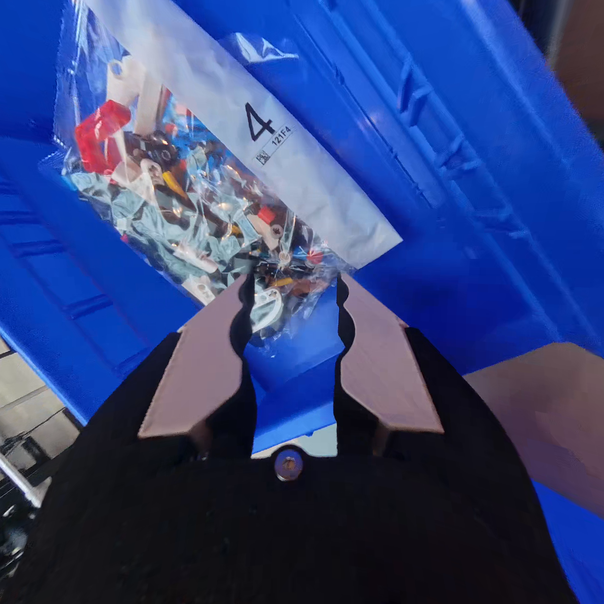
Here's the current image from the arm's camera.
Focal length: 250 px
(1) Say how much deeper the spot at <79, 91> sits than the spot at <124, 417>. No need to be exact.
Solution: about 9 centimeters
(2) What distance separates the spot at <448, 140> from the camera? No need to be exact.
Solution: about 7 centimeters
(3) Need the closer of the spot at <238, 320> and the spot at <293, 182> to the camera.
Solution: the spot at <238, 320>
(4) Range to the spot at <89, 165>? No need to be exact.
Solution: about 15 centimeters
(5) Checking: how far is the spot at <455, 468> from my camera right now? No need to be exact.
Solution: about 5 centimeters
